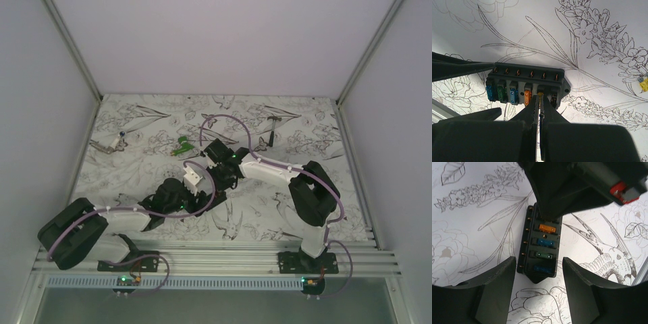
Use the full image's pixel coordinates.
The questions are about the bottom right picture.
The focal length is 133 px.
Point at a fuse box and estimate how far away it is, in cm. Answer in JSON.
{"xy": [540, 246], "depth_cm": 15.4}
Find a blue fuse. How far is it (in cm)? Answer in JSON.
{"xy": [546, 242], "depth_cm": 15.2}
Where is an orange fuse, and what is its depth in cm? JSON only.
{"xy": [548, 227], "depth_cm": 15.6}
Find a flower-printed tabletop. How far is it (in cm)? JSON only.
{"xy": [472, 243], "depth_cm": 16.6}
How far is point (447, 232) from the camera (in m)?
0.162
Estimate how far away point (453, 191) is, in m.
0.173
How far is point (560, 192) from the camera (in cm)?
10.8
